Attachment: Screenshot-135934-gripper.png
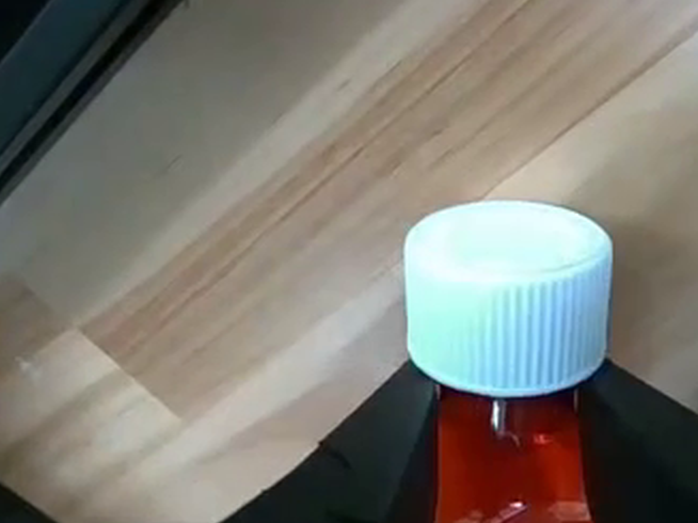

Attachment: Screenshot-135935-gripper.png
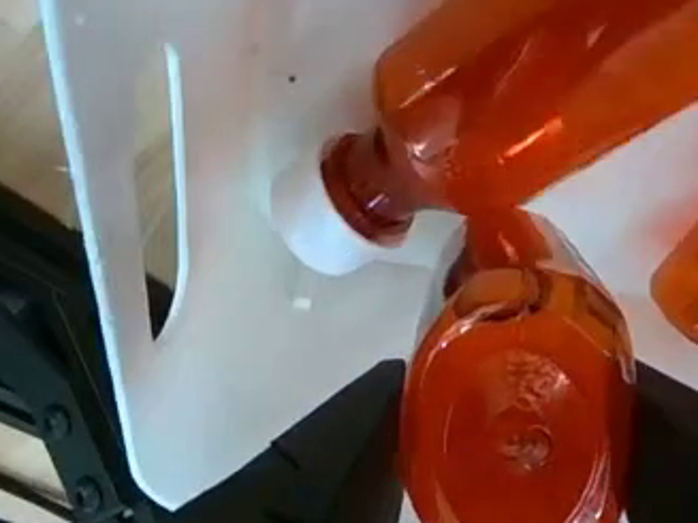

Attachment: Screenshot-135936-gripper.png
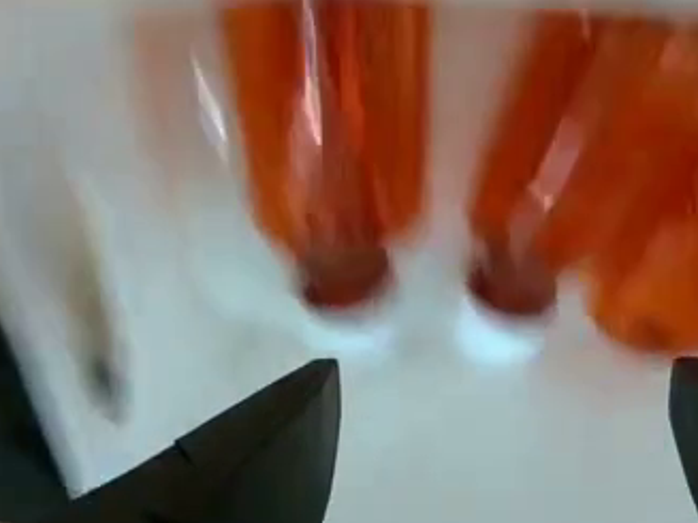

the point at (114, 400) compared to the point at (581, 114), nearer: point at (581, 114)
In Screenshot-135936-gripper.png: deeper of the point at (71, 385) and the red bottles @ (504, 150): point at (71, 385)
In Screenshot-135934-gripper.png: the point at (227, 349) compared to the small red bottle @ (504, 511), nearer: small red bottle @ (504, 511)
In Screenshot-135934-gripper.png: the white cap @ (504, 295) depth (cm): 8.6
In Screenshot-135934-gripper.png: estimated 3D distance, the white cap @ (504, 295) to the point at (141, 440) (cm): 9.7
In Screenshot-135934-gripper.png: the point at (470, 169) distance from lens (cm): 11.1
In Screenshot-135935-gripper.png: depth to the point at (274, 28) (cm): 15.8
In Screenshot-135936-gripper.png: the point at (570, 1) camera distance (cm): 15.9
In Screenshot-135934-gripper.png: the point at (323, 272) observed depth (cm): 12.5
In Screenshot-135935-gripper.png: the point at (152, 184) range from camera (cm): 19.9
